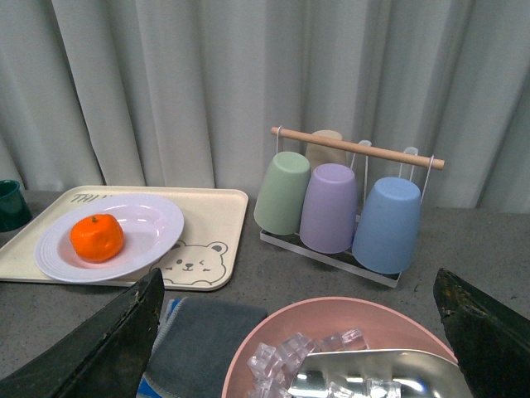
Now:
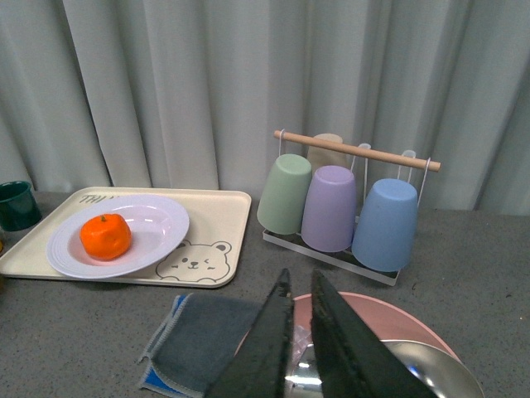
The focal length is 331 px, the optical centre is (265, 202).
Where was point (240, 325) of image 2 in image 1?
[236, 330]
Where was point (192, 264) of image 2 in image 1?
[187, 265]
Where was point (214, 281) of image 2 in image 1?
[210, 284]
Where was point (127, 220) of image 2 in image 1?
[120, 221]
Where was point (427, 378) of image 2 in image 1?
[434, 391]
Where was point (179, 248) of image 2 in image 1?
[173, 249]
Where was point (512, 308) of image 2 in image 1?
[517, 310]
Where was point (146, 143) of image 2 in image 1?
[140, 140]
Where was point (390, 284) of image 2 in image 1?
[391, 286]
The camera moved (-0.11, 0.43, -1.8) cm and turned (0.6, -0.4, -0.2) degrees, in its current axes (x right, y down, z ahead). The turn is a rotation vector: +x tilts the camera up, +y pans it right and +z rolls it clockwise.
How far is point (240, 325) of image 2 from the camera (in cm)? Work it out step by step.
Same point in image 1: (236, 330)
Lens distortion: small
Without the rotation = (236, 330) rotated by (-0.6, 0.4, 0.2) degrees = (238, 334)
Disparity in y = 334 - 325 = 9 px, too small to triangulate
Depth by eye ≈ 40.6 cm
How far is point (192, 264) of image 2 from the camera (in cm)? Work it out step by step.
Same point in image 1: (187, 265)
Lens distortion: small
Without the rotation = (187, 265) rotated by (-0.6, 0.4, 0.2) degrees = (189, 268)
Disparity in y = 268 - 264 = 4 px, too small to triangulate
Depth by eye ≈ 53.0 cm
